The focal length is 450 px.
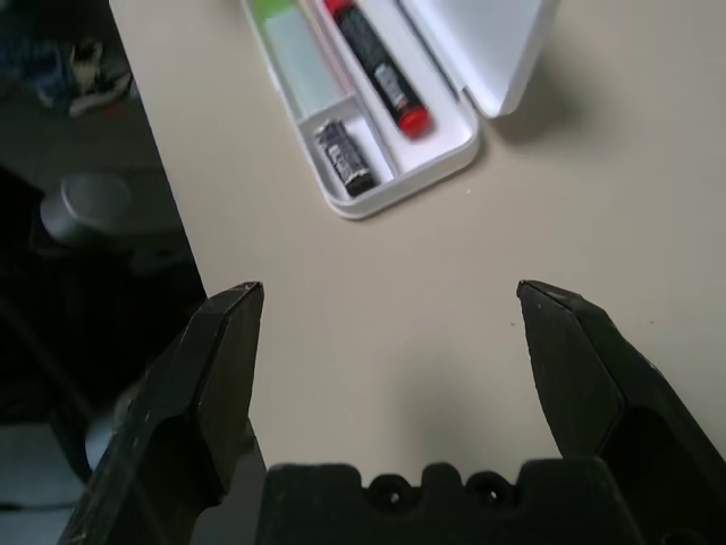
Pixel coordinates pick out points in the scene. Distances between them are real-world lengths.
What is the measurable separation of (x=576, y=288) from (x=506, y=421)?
6.7cm

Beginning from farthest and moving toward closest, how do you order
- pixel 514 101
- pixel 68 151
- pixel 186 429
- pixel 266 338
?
pixel 68 151
pixel 266 338
pixel 514 101
pixel 186 429

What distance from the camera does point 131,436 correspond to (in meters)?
0.072

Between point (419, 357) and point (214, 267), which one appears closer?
point (419, 357)

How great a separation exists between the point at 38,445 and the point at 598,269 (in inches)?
15.92

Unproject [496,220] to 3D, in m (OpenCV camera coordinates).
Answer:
(0.068, -0.025, 0.217)

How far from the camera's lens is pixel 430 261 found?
0.220 meters

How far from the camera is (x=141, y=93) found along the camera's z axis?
0.993 ft

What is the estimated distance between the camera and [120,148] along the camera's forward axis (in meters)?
1.304

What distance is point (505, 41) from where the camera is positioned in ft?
0.623

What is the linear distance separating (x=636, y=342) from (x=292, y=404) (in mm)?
156

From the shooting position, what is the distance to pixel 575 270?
201 mm

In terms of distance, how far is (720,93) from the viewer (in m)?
0.206

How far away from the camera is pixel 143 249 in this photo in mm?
487

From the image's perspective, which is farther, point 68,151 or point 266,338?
point 68,151

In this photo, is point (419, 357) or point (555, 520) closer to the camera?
point (555, 520)

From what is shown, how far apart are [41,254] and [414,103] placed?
363mm

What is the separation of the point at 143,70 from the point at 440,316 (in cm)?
26.6

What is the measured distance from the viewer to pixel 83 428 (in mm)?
354

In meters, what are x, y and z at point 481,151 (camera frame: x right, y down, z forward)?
(0.065, -0.062, 0.230)

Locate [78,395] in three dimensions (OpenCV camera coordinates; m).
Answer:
(-0.223, 0.099, 0.356)

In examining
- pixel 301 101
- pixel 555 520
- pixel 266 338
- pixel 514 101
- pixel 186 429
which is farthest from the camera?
pixel 301 101
